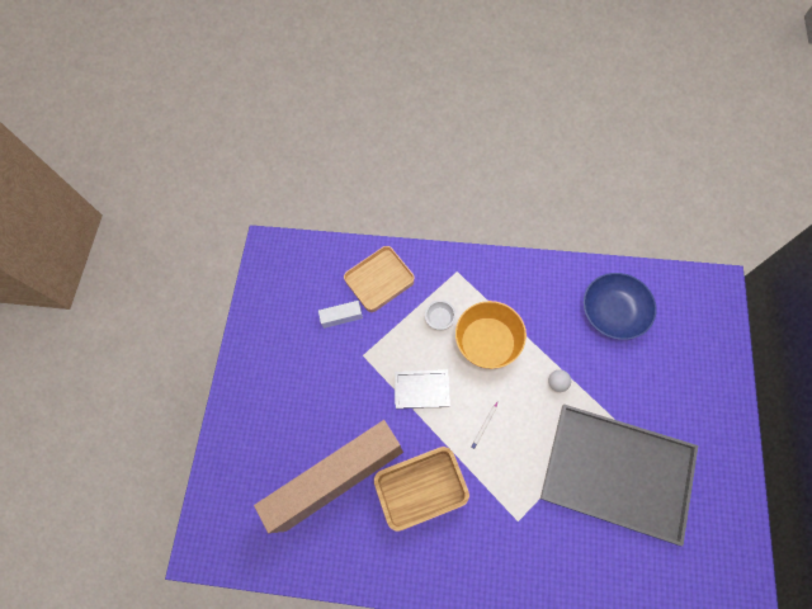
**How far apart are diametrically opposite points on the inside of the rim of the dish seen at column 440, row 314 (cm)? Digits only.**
5.0

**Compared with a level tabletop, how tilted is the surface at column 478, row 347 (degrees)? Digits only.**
0

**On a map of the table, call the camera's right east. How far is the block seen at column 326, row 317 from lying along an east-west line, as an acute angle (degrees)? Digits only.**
14

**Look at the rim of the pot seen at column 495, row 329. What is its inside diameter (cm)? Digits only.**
12.0

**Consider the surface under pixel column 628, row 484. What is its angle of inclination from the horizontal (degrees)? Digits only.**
0

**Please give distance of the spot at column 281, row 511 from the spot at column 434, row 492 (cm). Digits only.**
25.9

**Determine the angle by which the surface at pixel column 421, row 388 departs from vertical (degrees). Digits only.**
90

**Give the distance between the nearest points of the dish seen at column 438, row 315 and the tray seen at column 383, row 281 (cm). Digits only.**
5.7

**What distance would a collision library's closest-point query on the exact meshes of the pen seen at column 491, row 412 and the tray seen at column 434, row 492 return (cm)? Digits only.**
3.5

